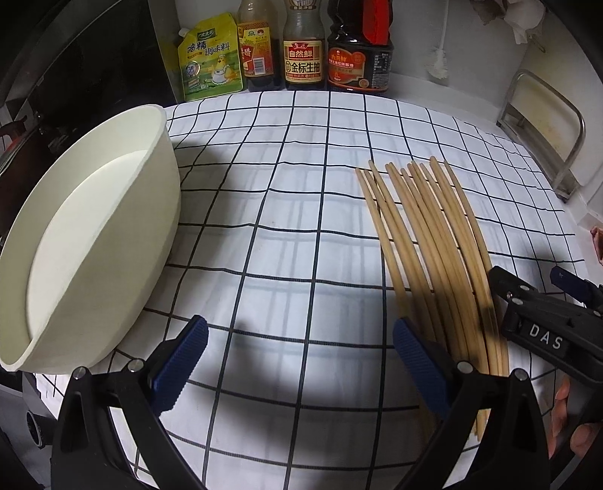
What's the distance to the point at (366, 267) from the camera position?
The distance between the lens and the point at (366, 267) is 153 mm.
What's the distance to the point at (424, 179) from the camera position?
The distance between the lens and the point at (424, 179) is 193 mm.
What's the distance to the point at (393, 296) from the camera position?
The distance between the lens and the point at (393, 296) is 142 mm.
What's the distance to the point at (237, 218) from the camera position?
The distance between the lens and the point at (237, 218) is 179 mm.
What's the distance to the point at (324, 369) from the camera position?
The distance between the lens and the point at (324, 369) is 121 mm.
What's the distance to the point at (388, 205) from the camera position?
The distance between the lens and the point at (388, 205) is 179 mm.
